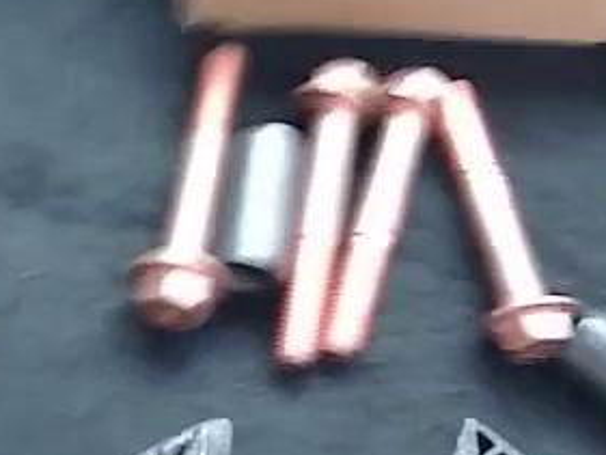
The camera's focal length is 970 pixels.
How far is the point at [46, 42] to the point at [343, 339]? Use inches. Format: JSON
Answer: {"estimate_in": 4.8}
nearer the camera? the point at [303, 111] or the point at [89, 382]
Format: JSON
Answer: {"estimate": "point at [89, 382]"}
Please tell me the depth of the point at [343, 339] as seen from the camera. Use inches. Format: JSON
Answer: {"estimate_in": 9.2}
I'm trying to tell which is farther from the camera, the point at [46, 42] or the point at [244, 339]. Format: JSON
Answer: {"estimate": "point at [46, 42]"}
